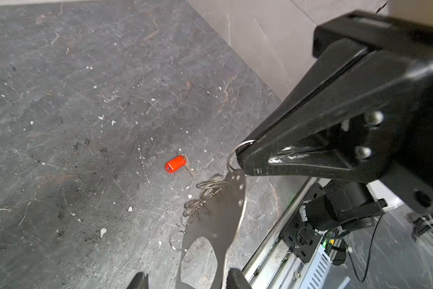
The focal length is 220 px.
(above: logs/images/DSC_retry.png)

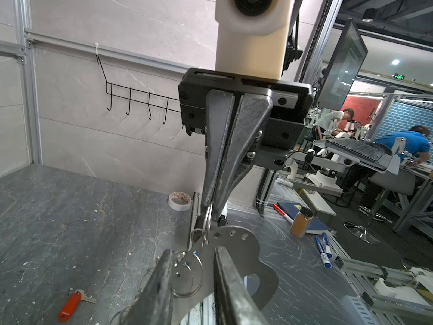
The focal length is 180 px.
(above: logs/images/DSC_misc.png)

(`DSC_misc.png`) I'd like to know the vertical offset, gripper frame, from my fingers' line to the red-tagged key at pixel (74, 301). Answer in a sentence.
Seen from the wrist camera, the red-tagged key at pixel (74, 301) sits off the gripper axis vertically, at 32.9cm down.
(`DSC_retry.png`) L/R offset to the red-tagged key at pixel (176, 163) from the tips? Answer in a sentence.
The lateral shift required before the jaws line up with the red-tagged key at pixel (176, 163) is 1.9cm left.
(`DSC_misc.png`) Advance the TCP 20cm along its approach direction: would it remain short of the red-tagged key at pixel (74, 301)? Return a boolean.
false
